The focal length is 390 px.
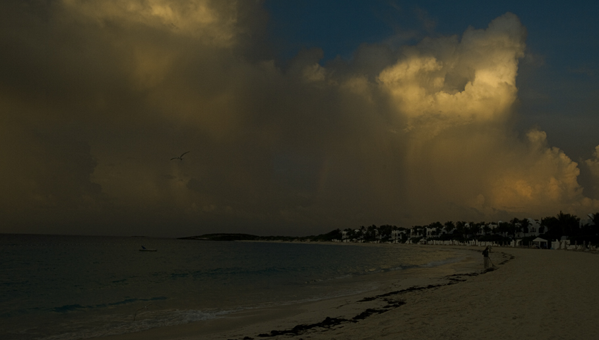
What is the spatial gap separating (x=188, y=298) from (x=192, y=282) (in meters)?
8.61

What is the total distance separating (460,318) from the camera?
36.2 feet

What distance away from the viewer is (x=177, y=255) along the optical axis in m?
73.4

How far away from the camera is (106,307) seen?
18.6 meters

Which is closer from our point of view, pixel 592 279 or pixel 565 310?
pixel 565 310

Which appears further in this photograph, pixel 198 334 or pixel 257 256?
pixel 257 256

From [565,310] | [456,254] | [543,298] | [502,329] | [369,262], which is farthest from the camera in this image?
[456,254]

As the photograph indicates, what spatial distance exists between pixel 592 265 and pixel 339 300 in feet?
81.3

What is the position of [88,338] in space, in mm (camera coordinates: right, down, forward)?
(-6286, 5077, 12333)

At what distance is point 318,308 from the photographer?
15.9m

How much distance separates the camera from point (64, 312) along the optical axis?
17718mm

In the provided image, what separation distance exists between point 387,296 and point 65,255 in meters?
64.1

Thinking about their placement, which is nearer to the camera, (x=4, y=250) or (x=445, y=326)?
(x=445, y=326)

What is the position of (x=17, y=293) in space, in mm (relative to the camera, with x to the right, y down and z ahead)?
(-16294, 7213, 24098)

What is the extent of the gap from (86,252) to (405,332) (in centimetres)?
8331

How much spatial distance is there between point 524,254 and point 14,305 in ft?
208

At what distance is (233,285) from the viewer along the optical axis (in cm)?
2658

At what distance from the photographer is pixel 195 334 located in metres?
12.1

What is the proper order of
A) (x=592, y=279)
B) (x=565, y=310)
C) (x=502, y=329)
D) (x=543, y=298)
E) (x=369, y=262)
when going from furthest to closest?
(x=369, y=262), (x=592, y=279), (x=543, y=298), (x=565, y=310), (x=502, y=329)

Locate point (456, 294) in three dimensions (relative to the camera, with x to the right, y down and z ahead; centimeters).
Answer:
(690, 547, 1674)

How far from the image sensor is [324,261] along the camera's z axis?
59.1 m

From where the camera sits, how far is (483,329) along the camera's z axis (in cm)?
946

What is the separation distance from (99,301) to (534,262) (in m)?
37.5
